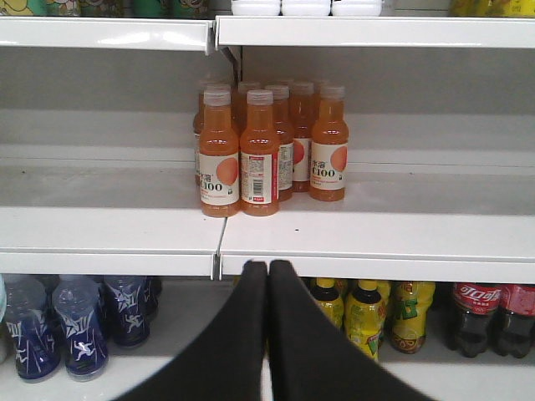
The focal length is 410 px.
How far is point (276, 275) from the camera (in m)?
0.105
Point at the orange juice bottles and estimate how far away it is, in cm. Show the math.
Position in the image: (260, 150)
Opposite edges: (259, 89), (259, 215)
Apparent size = 215 − 89 = 126 px
Actual size ≈ 19.9 cm
Distance = focal length × actual size / apparent size = 410 × 19.9 / 126 = 64.8 cm
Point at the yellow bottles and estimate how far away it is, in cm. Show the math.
Position in the image: (365, 313)
Opposite edges: (345, 314), (384, 321)
Apparent size = √((384 − 345)² + (321 − 314)²) = 40 px
Actual size ≈ 6.5 cm
Distance = focal length × actual size / apparent size = 410 × 6.5 / 40 = 66.6 cm
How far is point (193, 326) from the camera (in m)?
0.863
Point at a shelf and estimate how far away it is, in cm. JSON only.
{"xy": [376, 242], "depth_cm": 59.6}
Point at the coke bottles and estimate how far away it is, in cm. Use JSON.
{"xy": [476, 317], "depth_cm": 74.9}
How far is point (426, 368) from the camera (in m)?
0.759
